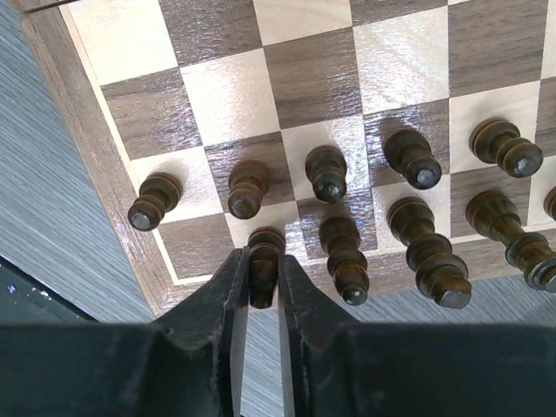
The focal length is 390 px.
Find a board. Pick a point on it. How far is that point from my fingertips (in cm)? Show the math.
Where the fingertips would meet: pixel (262, 263), depth ≈ 14.9 cm
Board: pixel (181, 77), depth ≈ 13.8 cm
Forward = object depth - fingertip depth = 13.8 - 14.9 = -1.1 cm
Right of the fingertips ≈ -2.9 cm
Down from the fingertips ≈ -6.7 cm
Straight-line distance = √(forward² + right² + down²) = √((-1.1)² + (-2.9)² + (-6.7)²) = 7.4 cm
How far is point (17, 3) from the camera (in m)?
0.130
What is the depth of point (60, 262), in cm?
21.2
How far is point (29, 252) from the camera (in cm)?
21.0
